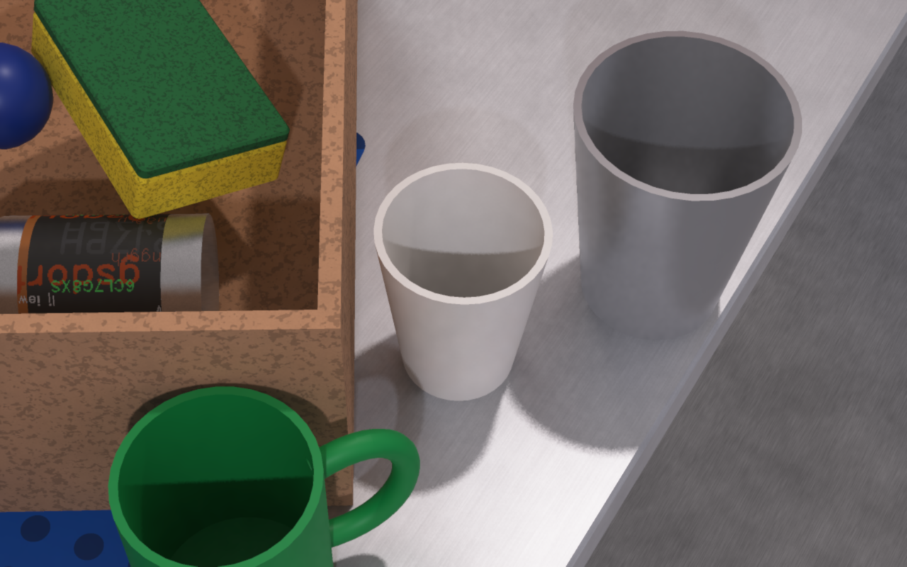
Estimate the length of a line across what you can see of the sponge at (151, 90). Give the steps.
Actual size ≈ 7.0 cm
Edge pixels: (82, 134), (229, 43)
Size in pixels = √((229 - 82)² + (134 - 43)²) = 173 px
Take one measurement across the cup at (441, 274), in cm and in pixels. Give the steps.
Actual size ≈ 6.0 cm
Edge pixels: (377, 253), (532, 304)
Size in pixels = √((532 - 377)² + (304 - 253)²) = 163 px
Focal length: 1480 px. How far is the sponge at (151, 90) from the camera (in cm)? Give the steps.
Distance from the camera = focal length · actual size / size in pixels = 1480 · 7.0 / 173 = 59.9 cm
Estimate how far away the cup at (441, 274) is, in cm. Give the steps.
Distance from the camera = focal length · actual size / size in pixels = 1480 · 6.0 / 163 = 54.5 cm
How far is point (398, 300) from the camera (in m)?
0.539
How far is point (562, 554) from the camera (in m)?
0.552
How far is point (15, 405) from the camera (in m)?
0.495
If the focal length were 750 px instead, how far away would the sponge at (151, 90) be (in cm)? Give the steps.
Distance from the camera = focal length · actual size / size in pixels = 750 · 7.0 / 173 = 30.3 cm
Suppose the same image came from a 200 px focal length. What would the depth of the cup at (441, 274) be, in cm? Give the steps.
Distance from the camera = focal length · actual size / size in pixels = 200 · 6.0 / 163 = 7.4 cm
